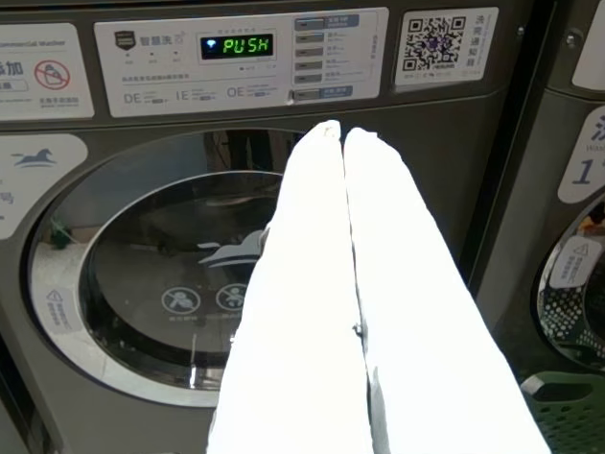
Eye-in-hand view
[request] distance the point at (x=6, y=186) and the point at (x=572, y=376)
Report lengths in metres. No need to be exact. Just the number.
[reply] 0.88
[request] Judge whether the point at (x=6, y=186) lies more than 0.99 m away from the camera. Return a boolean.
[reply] false
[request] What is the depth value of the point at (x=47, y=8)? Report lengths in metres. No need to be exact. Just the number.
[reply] 0.53
